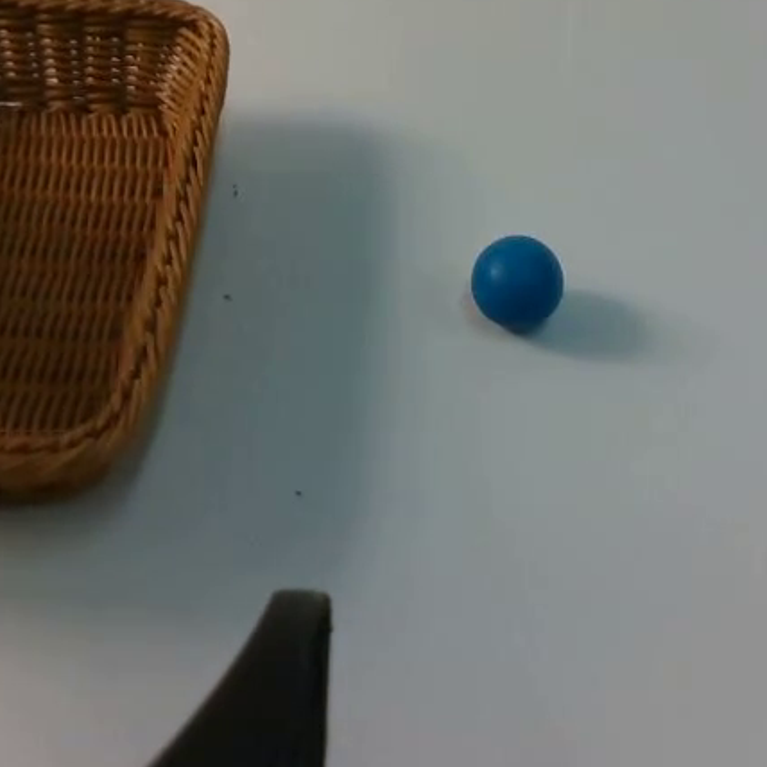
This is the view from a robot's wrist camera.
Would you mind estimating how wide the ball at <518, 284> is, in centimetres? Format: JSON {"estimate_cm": 4.2}
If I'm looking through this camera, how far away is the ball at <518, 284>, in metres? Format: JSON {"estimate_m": 0.487}
